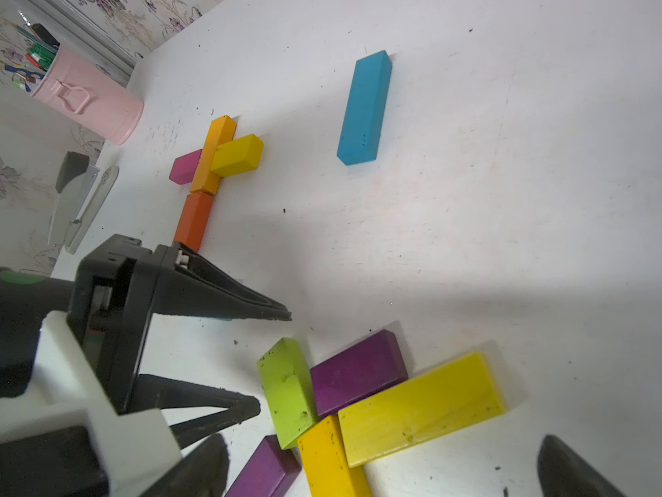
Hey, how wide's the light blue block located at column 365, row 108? approx. 1.2 inches
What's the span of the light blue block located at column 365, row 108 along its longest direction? approx. 3.7 inches
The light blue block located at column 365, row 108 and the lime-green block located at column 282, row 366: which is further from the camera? the light blue block
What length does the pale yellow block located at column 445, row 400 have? approx. 3.5 inches
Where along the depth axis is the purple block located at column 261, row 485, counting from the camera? approx. 7.8 inches
